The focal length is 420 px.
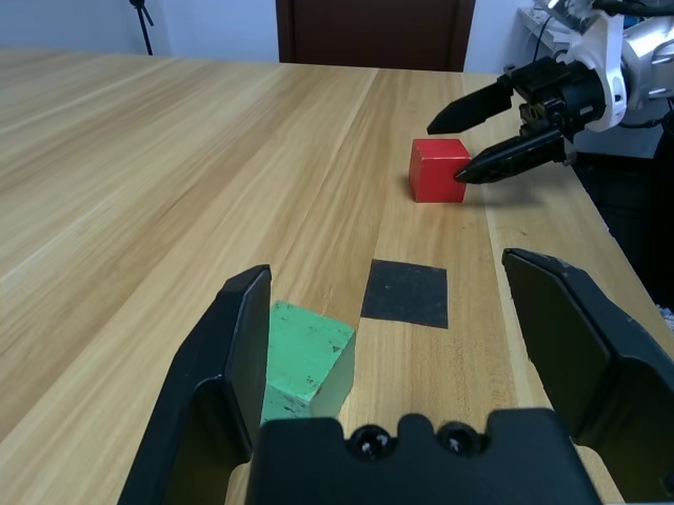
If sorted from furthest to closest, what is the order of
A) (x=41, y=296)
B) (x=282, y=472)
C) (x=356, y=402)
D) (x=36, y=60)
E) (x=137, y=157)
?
(x=36, y=60), (x=137, y=157), (x=41, y=296), (x=356, y=402), (x=282, y=472)

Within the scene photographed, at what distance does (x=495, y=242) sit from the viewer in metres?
0.299

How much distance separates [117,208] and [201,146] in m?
0.129

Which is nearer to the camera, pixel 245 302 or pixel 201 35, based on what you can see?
pixel 245 302

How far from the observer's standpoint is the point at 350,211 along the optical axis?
0.328 meters

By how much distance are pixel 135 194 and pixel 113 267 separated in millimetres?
101

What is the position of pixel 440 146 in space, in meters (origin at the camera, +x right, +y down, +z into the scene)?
(0.082, -0.087, 0.333)

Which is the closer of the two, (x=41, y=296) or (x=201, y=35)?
(x=41, y=296)

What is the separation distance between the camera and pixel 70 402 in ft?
0.617

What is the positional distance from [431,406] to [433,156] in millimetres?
196

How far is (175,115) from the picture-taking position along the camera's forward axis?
49.5 cm

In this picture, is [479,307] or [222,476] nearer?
[222,476]

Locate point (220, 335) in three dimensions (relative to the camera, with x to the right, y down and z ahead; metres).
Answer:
(-0.025, 0.017, 0.088)

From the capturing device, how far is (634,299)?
25.2 centimetres

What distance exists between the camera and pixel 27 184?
35.3 cm

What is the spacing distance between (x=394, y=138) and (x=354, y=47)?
141.3 centimetres

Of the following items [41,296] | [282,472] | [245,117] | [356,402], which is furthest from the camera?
[245,117]

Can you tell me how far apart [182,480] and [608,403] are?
0.261ft

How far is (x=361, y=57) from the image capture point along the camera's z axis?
1.687 metres

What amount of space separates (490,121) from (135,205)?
1.307 feet

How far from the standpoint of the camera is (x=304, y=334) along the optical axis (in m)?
0.173

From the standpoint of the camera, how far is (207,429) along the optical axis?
79 mm

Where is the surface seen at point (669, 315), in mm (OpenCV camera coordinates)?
(910, 168, 1131)
